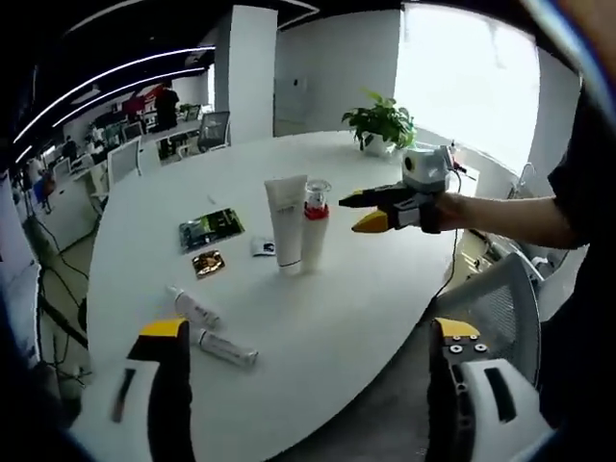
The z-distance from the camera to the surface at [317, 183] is 12 in.
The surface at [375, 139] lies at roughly 37 in from the camera.
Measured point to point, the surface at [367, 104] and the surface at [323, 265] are 105 in apart.
